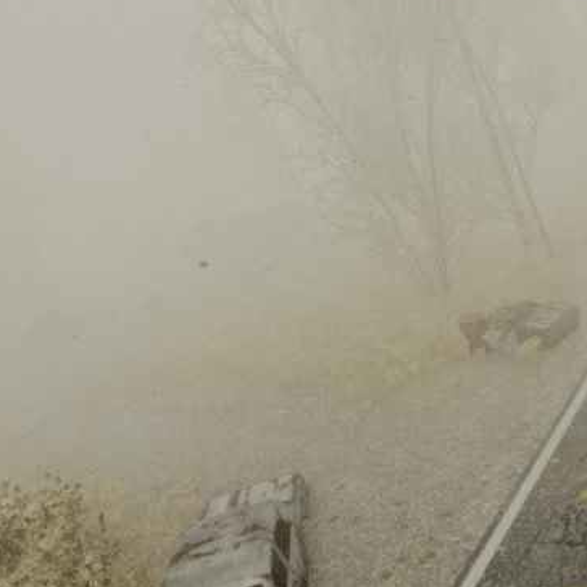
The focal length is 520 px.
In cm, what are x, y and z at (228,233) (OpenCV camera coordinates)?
(-376, -385, 3255)

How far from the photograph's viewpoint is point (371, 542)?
779 cm

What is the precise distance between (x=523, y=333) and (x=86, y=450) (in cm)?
1131

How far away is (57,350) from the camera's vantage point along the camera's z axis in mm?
26392

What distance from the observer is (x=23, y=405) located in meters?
20.3

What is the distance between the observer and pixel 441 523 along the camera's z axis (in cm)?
756

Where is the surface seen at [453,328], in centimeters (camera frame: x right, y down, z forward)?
(397, 83, 1234)

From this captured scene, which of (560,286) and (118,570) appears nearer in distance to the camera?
(118,570)

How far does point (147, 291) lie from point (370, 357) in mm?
23374

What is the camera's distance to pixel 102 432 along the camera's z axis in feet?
51.0

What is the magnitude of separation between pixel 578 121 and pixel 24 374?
1217 inches

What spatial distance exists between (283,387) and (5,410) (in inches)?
453

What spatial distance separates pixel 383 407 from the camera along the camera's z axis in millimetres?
11219

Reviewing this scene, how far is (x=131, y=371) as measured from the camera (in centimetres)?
1970

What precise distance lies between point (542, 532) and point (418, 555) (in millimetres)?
1694

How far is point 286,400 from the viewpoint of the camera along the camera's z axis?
13.3 metres

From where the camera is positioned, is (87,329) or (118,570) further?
(87,329)

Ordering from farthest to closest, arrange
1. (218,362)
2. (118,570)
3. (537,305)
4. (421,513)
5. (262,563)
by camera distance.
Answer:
(218,362) > (537,305) > (118,570) > (421,513) > (262,563)

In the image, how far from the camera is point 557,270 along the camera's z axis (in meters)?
14.2

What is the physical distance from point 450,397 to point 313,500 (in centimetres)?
331

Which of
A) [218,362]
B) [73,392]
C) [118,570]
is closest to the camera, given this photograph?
[118,570]

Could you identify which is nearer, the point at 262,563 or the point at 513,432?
the point at 262,563

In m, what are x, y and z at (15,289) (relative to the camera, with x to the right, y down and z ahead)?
(-13.30, -0.45, 28.29)
